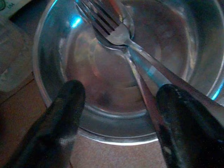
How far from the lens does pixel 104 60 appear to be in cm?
15.6

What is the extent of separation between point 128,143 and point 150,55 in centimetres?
8.0

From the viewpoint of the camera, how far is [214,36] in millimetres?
120

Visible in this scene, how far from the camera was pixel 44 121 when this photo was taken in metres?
0.062

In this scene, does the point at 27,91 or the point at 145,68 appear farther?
the point at 27,91

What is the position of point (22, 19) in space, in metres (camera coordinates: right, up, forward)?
(-0.130, 0.093, 0.199)

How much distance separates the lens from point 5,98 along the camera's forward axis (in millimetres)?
184

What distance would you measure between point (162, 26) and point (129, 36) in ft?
0.123

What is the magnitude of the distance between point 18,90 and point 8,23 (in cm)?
8.5

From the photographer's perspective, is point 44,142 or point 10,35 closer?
point 44,142

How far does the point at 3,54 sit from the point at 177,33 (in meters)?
0.193

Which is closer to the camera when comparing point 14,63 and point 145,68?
point 145,68

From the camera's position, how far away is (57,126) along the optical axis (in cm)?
6.0

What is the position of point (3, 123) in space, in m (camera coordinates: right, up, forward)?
(-0.138, -0.048, 0.176)

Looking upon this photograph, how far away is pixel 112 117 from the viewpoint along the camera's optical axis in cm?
13.7

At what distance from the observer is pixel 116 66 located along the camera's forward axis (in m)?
0.153

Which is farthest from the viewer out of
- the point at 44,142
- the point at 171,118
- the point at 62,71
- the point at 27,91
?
the point at 27,91

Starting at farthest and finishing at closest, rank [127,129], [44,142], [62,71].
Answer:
[62,71] → [127,129] → [44,142]

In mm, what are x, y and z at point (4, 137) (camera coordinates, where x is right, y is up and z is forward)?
(-134, -64, 172)

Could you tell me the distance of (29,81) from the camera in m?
0.183

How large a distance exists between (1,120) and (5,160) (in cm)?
4.7

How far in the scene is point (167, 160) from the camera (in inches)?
3.00

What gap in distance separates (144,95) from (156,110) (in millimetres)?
21
